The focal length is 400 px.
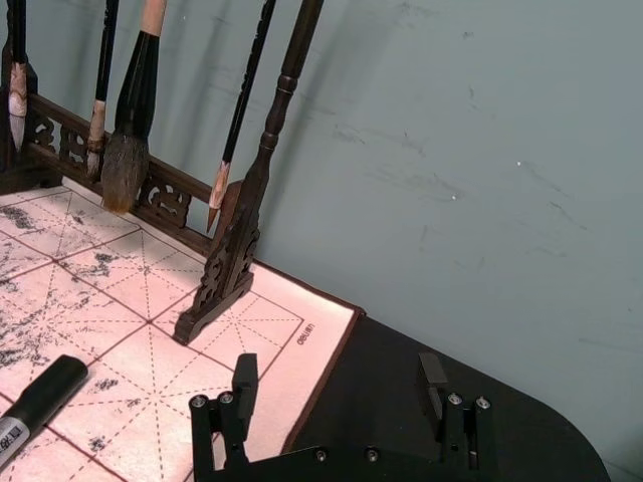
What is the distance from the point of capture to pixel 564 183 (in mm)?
349

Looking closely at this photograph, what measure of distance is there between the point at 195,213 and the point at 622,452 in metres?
0.505

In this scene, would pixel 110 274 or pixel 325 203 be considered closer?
pixel 110 274

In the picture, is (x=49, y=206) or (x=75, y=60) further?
(x=75, y=60)

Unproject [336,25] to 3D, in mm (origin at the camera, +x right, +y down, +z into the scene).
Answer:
(15, -198, 360)

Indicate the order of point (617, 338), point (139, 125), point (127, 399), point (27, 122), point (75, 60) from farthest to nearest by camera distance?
point (75, 60) → point (617, 338) → point (27, 122) → point (139, 125) → point (127, 399)

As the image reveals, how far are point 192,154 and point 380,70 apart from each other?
22.1 centimetres

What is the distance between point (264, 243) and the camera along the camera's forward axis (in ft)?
1.479

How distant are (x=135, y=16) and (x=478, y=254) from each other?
0.429 m

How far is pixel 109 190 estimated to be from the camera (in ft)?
1.030

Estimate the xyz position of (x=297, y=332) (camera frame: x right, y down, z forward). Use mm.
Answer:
(-20, 85, 368)

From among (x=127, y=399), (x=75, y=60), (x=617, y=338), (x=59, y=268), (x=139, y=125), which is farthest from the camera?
(x=75, y=60)

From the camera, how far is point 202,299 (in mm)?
309

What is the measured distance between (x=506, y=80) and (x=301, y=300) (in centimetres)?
28.0

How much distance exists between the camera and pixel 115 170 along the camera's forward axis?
0.303 metres

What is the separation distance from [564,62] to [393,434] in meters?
0.330

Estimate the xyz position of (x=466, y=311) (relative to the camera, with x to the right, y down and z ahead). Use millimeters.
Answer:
(154, 74, 412)

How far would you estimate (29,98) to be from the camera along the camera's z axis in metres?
0.347

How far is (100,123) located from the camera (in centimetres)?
32.1

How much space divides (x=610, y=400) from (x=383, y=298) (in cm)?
25.0

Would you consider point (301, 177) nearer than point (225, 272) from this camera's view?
No

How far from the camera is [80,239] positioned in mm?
372

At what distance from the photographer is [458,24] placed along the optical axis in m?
0.334
